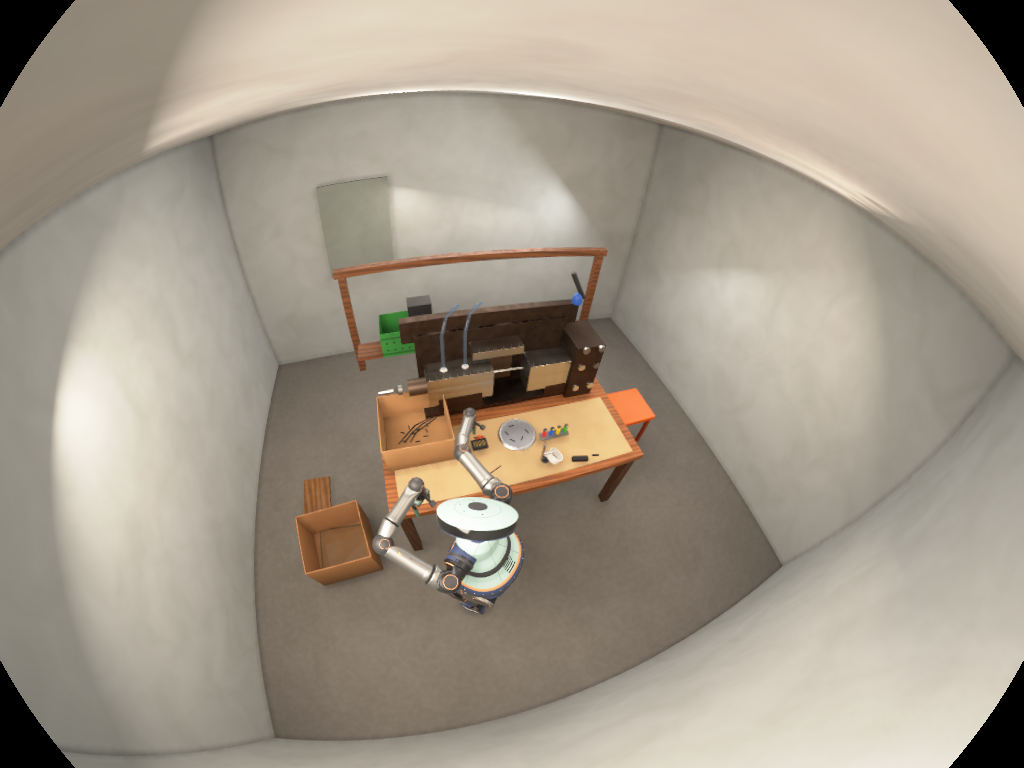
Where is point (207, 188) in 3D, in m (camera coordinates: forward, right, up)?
(1.792, -2.521, 1.619)

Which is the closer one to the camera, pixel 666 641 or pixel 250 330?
pixel 666 641

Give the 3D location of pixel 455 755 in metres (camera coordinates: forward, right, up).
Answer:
(0.927, -0.256, -1.680)

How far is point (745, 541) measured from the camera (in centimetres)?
250.3

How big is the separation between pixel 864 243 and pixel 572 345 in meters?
2.287

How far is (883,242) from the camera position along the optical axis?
1205 mm

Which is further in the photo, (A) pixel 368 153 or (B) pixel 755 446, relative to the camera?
(B) pixel 755 446

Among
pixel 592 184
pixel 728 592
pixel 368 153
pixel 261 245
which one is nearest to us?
pixel 728 592

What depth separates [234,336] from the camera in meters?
2.459

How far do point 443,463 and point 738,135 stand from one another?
7.439 feet

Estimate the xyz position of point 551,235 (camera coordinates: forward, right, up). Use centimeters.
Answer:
(356.7, 43.0, 161.5)

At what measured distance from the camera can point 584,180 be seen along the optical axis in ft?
10.425

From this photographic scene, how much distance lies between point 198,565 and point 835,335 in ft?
14.859

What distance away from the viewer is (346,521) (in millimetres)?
2360

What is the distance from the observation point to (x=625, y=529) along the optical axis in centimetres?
260.7

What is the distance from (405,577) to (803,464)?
3.267m

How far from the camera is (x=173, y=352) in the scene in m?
1.516

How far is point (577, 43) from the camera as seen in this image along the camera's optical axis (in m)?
0.260

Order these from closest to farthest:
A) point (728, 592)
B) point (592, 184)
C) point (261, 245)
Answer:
1. point (728, 592)
2. point (261, 245)
3. point (592, 184)

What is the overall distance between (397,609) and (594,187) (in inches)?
166.50

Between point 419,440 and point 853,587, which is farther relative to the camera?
point 419,440

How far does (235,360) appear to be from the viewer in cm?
244.9

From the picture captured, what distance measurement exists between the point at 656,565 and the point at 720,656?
131.0cm
